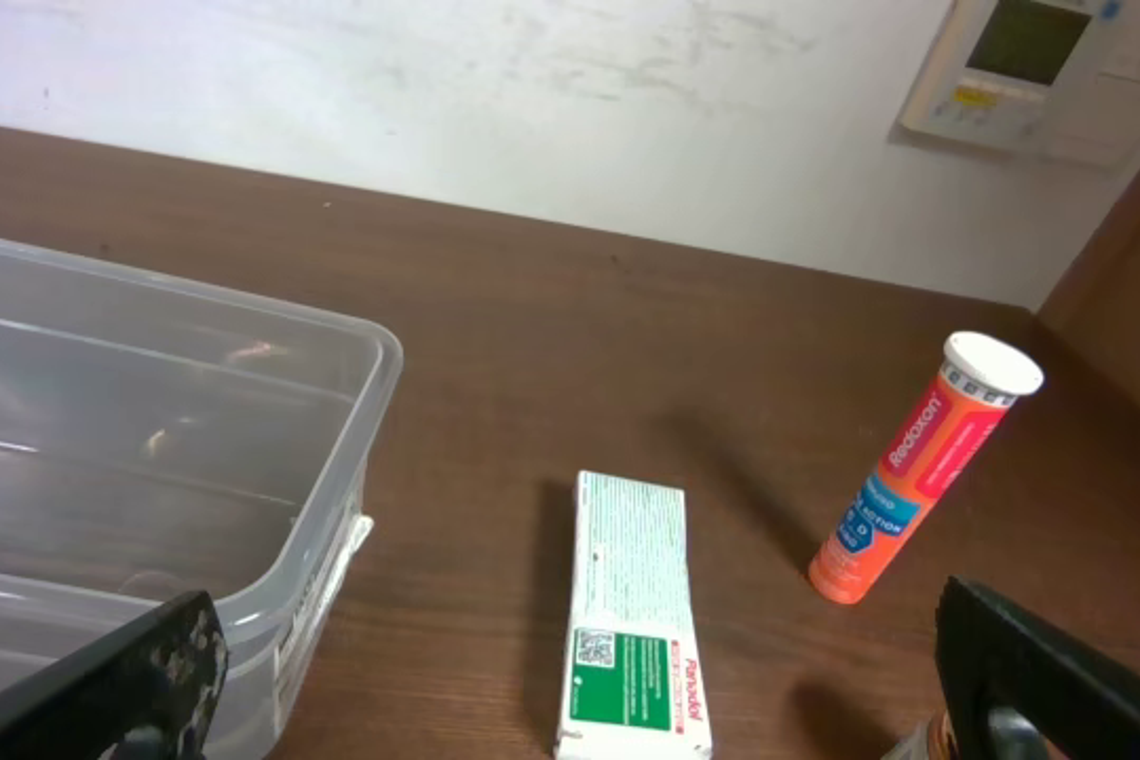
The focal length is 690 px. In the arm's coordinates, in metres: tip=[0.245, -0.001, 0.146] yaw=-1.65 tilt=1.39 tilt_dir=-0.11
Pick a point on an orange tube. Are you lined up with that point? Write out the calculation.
Orange tube: pixel (991, 376)
Spot straight below the gripper: below the picture
Error right in the picture ≈ 0.164 m
Error up in the picture ≈ 0.143 m
Picture right, in the arm's axes = (cos(yaw), sin(yaw)) = (cos(-1.65), sin(-1.65)) = (-0.079, -0.997)
Picture up, in the arm's axes = (-sin(yaw), cos(yaw)) = (0.997, -0.079)
Move = error right × picture right + error up × picture up = 0.164 × (-0.079, -0.997) + 0.143 × (0.997, -0.079) = (0.130, -0.175) m
Goal = tip + move = (0.245, -0.001) + (0.130, -0.175) = (0.375, -0.176) m
Length of the move = √(0.130² + (-0.175)²) = 0.218 m
Lined up (within 0.02 m)? 0.218 ≥ 0.02, so no
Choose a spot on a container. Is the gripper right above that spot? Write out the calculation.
Container: pixel (131, 412)
Spot straight below the gripper: below the picture
Error right in the picture ≈ -0.149 m
Error up in the picture ≈ 0.157 m
Picture right, in the arm's axes = (cos(yaw), sin(yaw)) = (cos(-1.65), sin(-1.65)) = (-0.079, -0.997)
Picture up, in the arm's axes = (-sin(yaw), cos(yaw)) = (0.997, -0.079)
Move = error right × picture right + error up × picture up = -0.149 × (-0.079, -0.997) + 0.157 × (0.997, -0.079) = (0.168, 0.136) m
Goal = tip + move = (0.245, -0.001) + (0.168, 0.136) = (0.413, 0.135) m
Length of the move = √(0.168² + 0.136²) = 0.216 m
Lined up (within 0.02 m)? 0.216 ≥ 0.02, so no
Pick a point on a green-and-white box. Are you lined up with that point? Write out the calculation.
Green-and-white box: pixel (634, 704)
Spot straight below the gripper: below the picture
Error right in the picture ≈ 0.055 m
Error up in the picture ≈ 0.067 m
Picture right, in the arm's axes = (cos(yaw), sin(yaw)) = (cos(-1.65), sin(-1.65)) = (-0.079, -0.997)
Picture up, in the arm's axes = (-sin(yaw), cos(yaw)) = (0.997, -0.079)
Move = error right × picture right + error up × picture up = 0.055 × (-0.079, -0.997) + 0.067 × (0.997, -0.079) = (0.062, -0.060) m
Goal = tip + move = (0.245, -0.001) + (0.062, -0.060) = (0.307, -0.061) m
Length of the move = √(0.062² + (-0.060)²) = 0.086 m
Lined up (within 0.02 m)? 0.086 ≥ 0.02, so no
